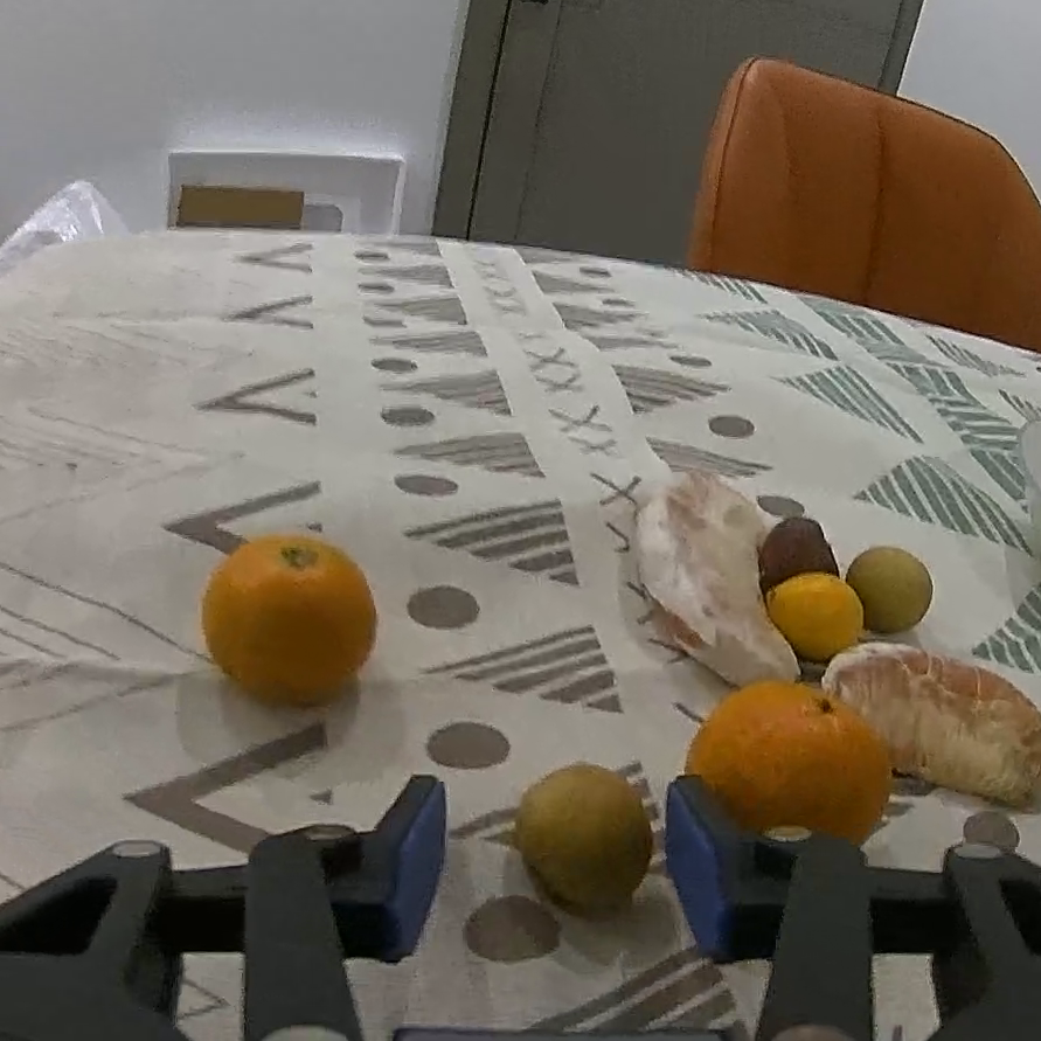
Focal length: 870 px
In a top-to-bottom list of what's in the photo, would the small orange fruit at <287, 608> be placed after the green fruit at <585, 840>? No
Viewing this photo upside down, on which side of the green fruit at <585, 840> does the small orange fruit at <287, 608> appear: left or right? Right
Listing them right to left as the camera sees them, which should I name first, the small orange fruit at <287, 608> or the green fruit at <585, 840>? The green fruit
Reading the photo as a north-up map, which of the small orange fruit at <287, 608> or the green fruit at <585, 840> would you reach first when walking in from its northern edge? The small orange fruit
